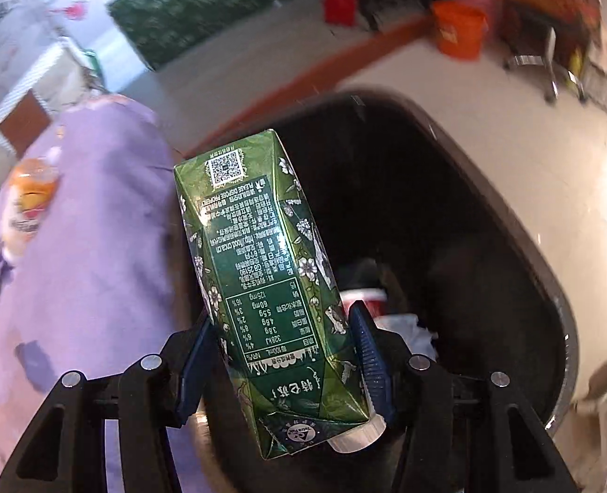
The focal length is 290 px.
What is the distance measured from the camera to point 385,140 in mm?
232

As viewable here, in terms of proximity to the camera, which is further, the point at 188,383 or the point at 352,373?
the point at 352,373

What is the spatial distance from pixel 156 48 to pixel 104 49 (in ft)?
1.993

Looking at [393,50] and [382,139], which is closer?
[382,139]

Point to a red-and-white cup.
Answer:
(363, 298)

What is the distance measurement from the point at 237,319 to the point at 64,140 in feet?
1.331

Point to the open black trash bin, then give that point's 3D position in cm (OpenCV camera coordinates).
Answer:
[474, 224], at (11.2, -1.4, 16.6)

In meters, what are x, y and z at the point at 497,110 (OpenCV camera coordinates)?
(0.799, -0.539, 0.880)

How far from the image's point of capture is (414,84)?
41.73 inches

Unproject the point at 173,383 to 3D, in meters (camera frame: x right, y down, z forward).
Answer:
(-0.035, 0.038, 0.067)

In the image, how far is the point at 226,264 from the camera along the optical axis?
9.8 cm

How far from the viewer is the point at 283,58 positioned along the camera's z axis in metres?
1.189

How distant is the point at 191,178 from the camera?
0.333ft

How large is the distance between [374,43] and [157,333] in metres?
1.484

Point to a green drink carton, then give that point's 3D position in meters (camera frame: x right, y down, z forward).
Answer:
[267, 286], at (-0.012, 0.013, 0.097)

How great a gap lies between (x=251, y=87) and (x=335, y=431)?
1.310m

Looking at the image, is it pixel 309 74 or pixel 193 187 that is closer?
pixel 193 187

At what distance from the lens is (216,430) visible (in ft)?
0.393

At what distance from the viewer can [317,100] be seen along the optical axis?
226 millimetres

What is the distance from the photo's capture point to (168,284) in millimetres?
163
